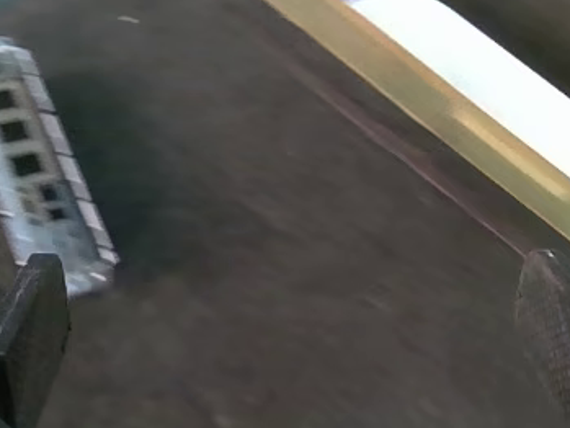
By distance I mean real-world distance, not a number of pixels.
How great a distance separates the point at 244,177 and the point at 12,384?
0.796ft

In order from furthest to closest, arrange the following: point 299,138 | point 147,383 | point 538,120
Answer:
point 538,120 > point 299,138 > point 147,383

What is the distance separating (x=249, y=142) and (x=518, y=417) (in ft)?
0.61

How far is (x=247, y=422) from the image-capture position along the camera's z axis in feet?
0.95

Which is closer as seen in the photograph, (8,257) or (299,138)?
(8,257)

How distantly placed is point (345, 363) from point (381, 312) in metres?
0.03

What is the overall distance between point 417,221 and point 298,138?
76 millimetres

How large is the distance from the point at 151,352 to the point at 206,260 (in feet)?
0.17

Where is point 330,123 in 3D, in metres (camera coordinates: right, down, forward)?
(0.024, -0.049, 0.391)

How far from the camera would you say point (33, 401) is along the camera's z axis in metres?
0.13

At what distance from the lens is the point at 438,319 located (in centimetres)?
34.7

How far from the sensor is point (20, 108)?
31.4cm

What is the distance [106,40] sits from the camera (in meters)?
0.37

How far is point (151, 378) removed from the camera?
28.7cm

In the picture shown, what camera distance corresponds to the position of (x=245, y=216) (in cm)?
34.3

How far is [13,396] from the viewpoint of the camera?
0.12m

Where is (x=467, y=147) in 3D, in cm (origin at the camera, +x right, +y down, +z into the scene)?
(10.3, -3.7, 41.1)

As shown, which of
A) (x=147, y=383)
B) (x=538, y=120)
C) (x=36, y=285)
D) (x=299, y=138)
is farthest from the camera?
(x=538, y=120)

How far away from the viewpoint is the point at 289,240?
34.4 cm

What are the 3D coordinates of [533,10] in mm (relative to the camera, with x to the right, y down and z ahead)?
(446, -367, 1319)

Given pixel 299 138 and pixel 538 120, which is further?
pixel 538 120

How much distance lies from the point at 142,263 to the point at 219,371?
0.192 ft

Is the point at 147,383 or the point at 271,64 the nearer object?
the point at 147,383
